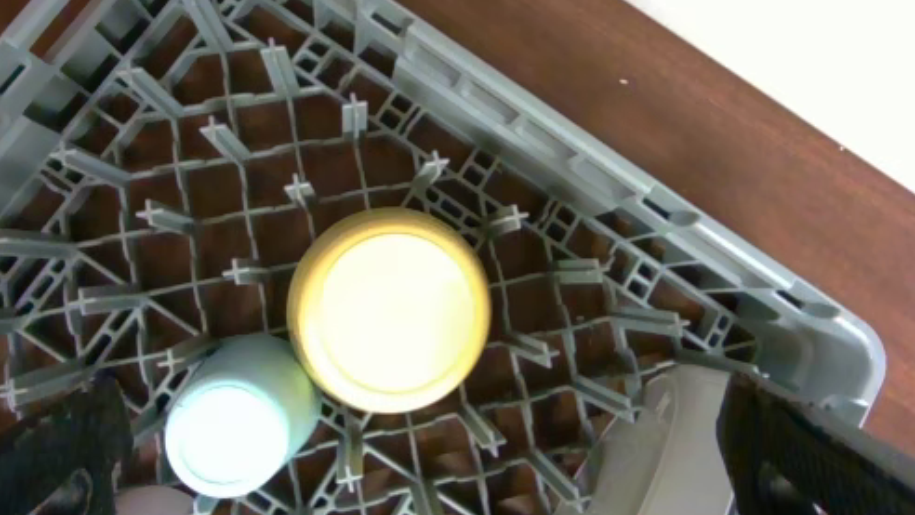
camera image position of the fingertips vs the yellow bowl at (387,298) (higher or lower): lower
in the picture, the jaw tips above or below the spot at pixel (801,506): above
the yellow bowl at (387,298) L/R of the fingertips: left
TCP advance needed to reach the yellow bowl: 0.19 meters
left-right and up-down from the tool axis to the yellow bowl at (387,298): left by 0.02 meters and down by 0.11 meters
